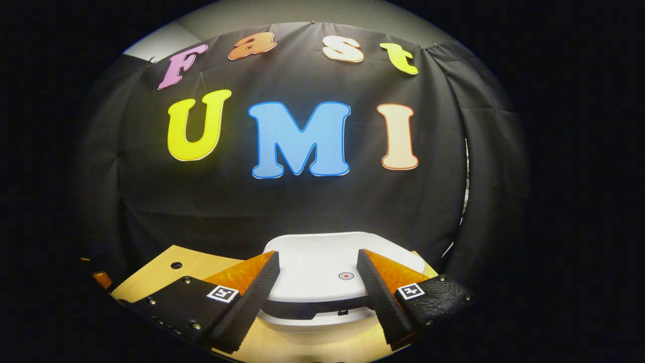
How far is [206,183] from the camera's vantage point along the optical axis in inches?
18.68

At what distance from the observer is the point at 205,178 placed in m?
0.468

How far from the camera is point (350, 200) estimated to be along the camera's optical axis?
0.575m

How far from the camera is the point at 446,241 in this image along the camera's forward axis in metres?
0.620

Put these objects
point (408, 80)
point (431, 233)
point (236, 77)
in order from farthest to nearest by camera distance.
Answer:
point (431, 233), point (408, 80), point (236, 77)

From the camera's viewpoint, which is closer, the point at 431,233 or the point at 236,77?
the point at 236,77

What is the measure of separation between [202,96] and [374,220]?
86.9 cm

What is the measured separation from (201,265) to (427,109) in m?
1.206

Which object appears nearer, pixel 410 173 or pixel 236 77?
pixel 236 77

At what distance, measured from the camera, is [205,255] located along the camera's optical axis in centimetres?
49.2

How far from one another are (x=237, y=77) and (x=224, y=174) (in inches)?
16.36

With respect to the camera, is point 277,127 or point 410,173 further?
point 410,173

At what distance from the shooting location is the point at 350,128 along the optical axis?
1.706 feet

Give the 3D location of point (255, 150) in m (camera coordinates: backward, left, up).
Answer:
(-0.493, 0.217, 0.133)

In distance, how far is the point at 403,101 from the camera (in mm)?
513

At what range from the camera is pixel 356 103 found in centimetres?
50.2

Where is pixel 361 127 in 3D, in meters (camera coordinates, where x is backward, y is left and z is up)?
(-0.524, -0.144, 0.232)

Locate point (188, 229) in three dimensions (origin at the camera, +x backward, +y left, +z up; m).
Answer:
(-0.489, 0.570, -0.214)

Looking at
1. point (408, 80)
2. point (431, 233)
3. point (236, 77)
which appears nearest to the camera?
point (236, 77)

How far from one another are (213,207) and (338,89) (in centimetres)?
67.2

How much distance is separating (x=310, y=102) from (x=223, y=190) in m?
0.460

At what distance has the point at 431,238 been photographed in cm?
62.4

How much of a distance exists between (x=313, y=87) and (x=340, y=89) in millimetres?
99
